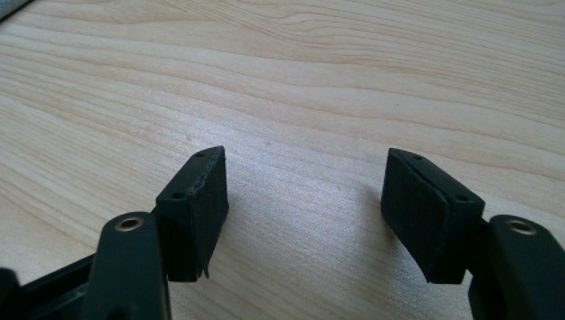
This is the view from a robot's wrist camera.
the spot at pixel (455, 291) range from camera	93 millimetres.
the spot at pixel (345, 200) z distance from camera	109 millimetres.
farther object (the spot at pixel (141, 92) | the spot at pixel (375, 248))	The spot at pixel (141, 92).
Distance (the spot at pixel (141, 92), the spot at pixel (219, 220))	81 millimetres.
est. distance the spot at pixel (455, 291) to the spot at pixel (345, 200)	45 millimetres.
